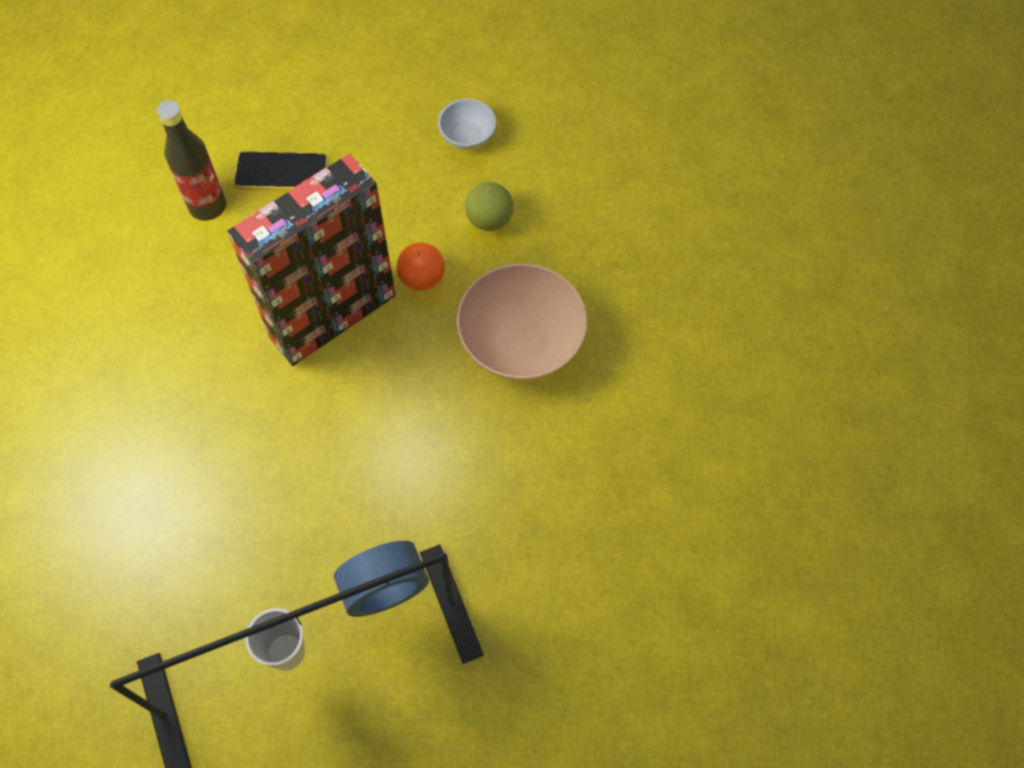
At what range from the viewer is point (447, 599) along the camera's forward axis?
1.50 meters

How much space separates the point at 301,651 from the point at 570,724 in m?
0.36

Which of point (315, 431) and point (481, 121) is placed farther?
point (481, 121)

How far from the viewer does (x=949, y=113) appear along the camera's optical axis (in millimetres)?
1883

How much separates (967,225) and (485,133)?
0.76 metres

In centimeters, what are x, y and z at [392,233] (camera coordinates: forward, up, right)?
(177.9, 23.1, -18.3)

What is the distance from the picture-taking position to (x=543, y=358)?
168.2 cm

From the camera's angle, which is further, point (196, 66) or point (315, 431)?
point (196, 66)

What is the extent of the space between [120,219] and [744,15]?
1081 millimetres

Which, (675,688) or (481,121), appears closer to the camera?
(675,688)

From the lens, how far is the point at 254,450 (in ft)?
5.33

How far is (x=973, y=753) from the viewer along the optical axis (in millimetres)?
1456

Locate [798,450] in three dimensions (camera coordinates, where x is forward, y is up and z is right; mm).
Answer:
(1630, -93, 403)

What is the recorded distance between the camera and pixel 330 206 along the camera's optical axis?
1452mm

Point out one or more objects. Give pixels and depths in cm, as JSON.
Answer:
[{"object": "bowl", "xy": [521, 321], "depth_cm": 171.0}]

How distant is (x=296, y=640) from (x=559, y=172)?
0.84m

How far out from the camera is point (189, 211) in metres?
1.78

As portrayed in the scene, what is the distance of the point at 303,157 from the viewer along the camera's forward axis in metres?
1.83
